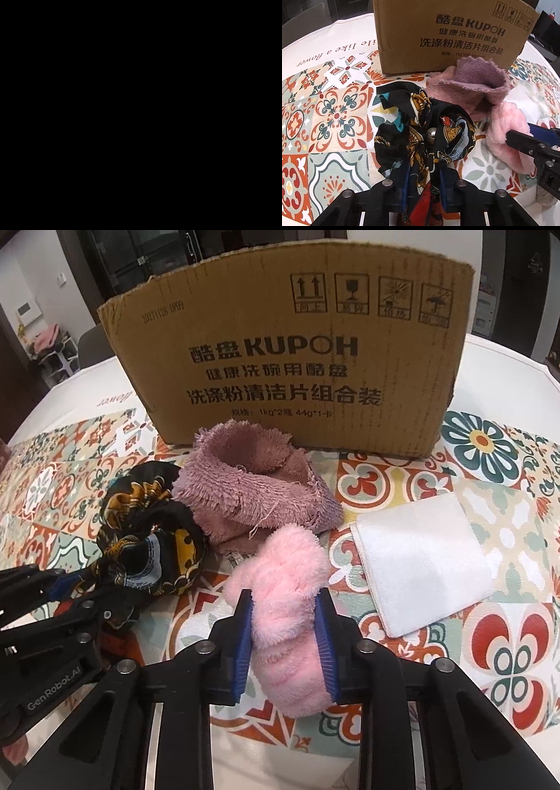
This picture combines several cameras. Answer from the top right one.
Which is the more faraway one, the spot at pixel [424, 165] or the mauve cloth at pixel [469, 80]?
mauve cloth at pixel [469, 80]
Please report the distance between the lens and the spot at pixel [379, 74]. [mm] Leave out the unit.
195
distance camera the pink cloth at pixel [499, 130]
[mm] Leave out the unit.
123
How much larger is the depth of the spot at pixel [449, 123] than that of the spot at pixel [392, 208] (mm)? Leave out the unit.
54
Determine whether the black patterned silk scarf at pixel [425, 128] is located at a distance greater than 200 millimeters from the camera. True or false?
false
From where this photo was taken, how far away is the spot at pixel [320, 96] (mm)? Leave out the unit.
169
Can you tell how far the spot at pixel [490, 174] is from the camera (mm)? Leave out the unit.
130
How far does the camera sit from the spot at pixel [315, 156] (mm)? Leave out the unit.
122
